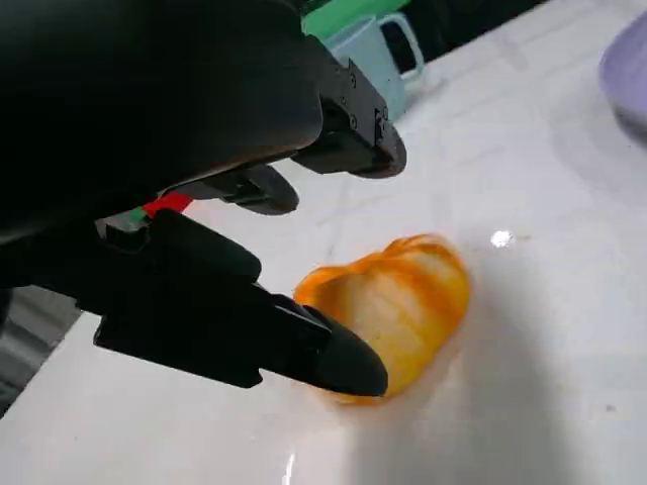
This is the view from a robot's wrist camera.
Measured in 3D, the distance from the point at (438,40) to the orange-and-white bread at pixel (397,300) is 47.7 cm.
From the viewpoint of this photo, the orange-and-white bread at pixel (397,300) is 17.7 cm away.
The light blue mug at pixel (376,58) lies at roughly 39.8 cm from the camera.
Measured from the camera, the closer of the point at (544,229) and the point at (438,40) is the point at (544,229).
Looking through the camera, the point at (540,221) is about 22.4 cm away.
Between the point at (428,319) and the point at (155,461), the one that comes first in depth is the point at (428,319).
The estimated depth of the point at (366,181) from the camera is 37.4 cm.
